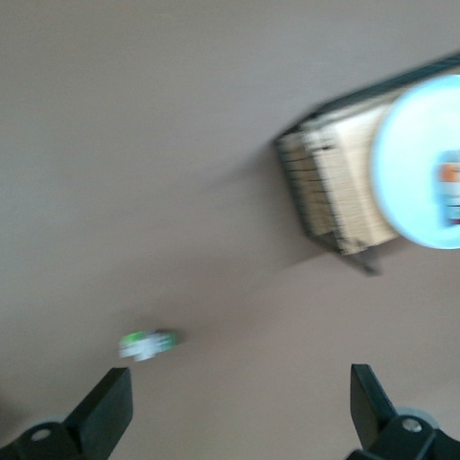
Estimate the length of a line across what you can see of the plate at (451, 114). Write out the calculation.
True size ≈ 18.5 cm
Opposite edges: (454, 75), (454, 248)
Size in pixels = 248 − 75 = 173 px
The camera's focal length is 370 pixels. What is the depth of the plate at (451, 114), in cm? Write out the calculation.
Depth = focal length × true size / size in pixels = 370 × 18.5 / 173 = 39.6 cm
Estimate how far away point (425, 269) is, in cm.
60.6
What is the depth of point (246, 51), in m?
0.517
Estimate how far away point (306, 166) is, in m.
0.485
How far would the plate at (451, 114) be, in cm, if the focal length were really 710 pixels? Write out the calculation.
Depth = focal length × true size / size in pixels = 710 × 18.5 / 173 = 75.9 cm
